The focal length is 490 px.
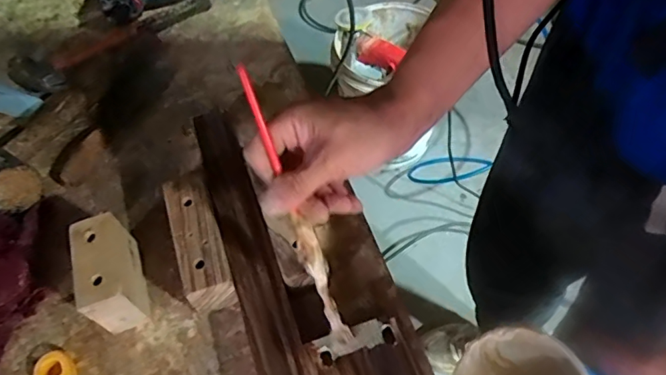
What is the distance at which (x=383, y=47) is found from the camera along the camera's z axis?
1.227m

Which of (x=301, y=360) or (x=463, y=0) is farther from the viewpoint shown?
(x=301, y=360)

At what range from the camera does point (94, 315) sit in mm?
438

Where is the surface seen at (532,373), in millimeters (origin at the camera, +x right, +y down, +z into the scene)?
(142, 132, 350)

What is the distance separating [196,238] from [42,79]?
330mm

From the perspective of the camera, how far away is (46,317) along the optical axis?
498mm

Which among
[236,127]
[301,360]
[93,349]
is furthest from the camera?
[236,127]

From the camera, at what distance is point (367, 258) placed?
51.8 cm

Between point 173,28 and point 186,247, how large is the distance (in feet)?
1.241

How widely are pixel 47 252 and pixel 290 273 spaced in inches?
12.43

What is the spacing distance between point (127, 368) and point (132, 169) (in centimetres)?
24.0

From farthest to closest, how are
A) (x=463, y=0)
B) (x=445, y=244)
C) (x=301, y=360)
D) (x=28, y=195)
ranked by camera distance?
(x=445, y=244) > (x=28, y=195) > (x=301, y=360) > (x=463, y=0)

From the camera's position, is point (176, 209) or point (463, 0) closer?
point (463, 0)

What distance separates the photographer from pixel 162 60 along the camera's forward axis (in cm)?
67.6

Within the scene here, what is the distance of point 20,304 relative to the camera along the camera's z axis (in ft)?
1.609

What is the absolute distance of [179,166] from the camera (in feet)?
1.933

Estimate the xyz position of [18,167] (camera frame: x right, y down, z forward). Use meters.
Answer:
(-0.330, -0.021, 0.513)

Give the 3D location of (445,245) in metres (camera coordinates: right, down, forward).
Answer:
(0.286, 0.147, 1.256)

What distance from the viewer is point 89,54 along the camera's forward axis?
66.8 cm

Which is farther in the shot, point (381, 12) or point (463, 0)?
point (381, 12)

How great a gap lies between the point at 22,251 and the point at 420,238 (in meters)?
0.958

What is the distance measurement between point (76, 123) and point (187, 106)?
0.134 metres

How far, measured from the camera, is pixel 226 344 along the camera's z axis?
1.568ft
